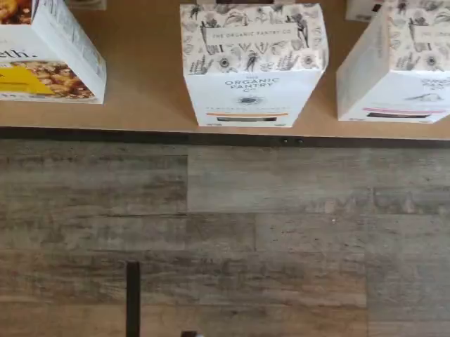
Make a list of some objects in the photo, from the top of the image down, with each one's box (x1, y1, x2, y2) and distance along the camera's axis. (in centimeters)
white patterned cardboard box: [337, 0, 450, 123]; 36.4 cm
white patterned cardboard box: [0, 0, 106, 103]; 39.5 cm
white patterned cardboard box: [181, 4, 328, 127]; 36.0 cm

